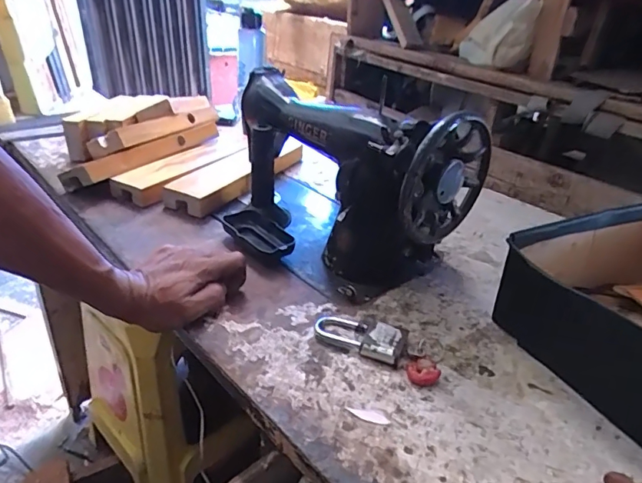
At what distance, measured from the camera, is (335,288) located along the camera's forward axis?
558mm

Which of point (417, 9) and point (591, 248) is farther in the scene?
point (417, 9)

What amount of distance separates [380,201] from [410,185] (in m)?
0.07

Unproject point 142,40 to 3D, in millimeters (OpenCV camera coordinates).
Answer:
(-843, -949, 2275)

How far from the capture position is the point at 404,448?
371mm

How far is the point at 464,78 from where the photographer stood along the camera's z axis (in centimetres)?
97.7

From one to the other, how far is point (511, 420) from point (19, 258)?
42.3 centimetres

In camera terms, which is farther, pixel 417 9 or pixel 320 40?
pixel 320 40

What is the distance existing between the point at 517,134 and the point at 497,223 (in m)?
0.37

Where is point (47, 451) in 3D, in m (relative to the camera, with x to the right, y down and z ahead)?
(-0.639, 0.491, 1.125)

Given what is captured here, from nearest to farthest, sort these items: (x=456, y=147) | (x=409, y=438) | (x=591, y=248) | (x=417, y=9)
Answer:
(x=409, y=438), (x=456, y=147), (x=591, y=248), (x=417, y=9)

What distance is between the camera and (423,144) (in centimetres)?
44.3

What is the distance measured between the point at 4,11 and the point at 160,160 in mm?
1423

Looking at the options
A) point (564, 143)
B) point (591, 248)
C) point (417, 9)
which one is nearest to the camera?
point (591, 248)

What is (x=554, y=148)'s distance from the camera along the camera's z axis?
951mm

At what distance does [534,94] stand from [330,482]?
0.80 meters

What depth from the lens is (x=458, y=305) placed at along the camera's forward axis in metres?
0.53

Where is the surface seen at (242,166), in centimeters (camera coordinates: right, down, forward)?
(-18.5, -17.6, 113.2)

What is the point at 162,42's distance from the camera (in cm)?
231.8

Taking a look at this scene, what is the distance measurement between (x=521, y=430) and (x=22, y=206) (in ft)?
1.42

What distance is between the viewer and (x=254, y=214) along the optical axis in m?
0.65

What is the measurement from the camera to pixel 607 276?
58.4 cm

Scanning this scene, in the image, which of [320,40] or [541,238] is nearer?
[541,238]
